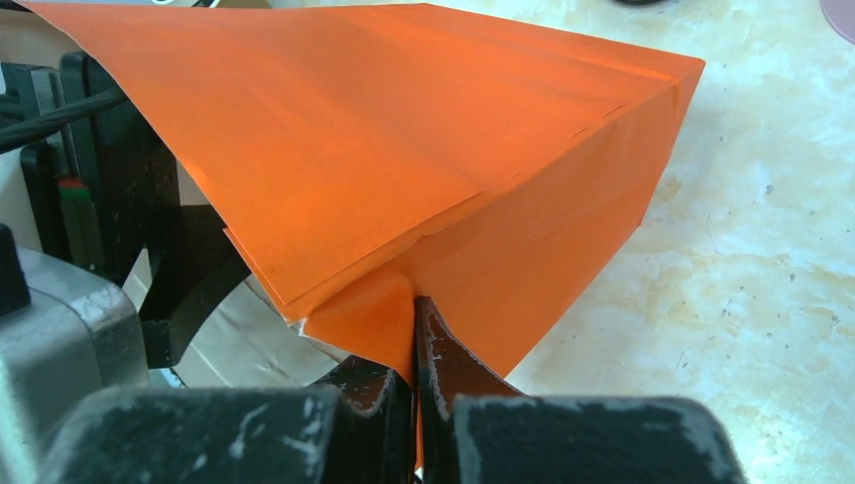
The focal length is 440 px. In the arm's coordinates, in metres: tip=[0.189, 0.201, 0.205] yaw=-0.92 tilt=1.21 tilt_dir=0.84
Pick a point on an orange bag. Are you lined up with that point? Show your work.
Orange bag: pixel (419, 146)
Spot straight below the gripper: (416, 305)
Gap right in the image ~ 0.010 m
Gap up in the image ~ 0.051 m
Image right, in the arm's axes = (cos(yaw), sin(yaw)) = (cos(-0.92), sin(-0.92)) = (0.606, -0.796)
Image up, in the arm's axes = (-sin(yaw), cos(yaw)) = (0.796, 0.606)
Move = gap right * image right + gap up * image up = 0.010 * (0.606, -0.796) + 0.051 * (0.796, 0.606) = (0.047, 0.023) m
Goal = tip + move = (0.189, 0.201) + (0.047, 0.023) = (0.236, 0.224) m
Distance to move = sqrt(0.047**2 + 0.023**2) = 0.052 m
Lined up (within 0.02 m)? 0.052 >= 0.02, so no
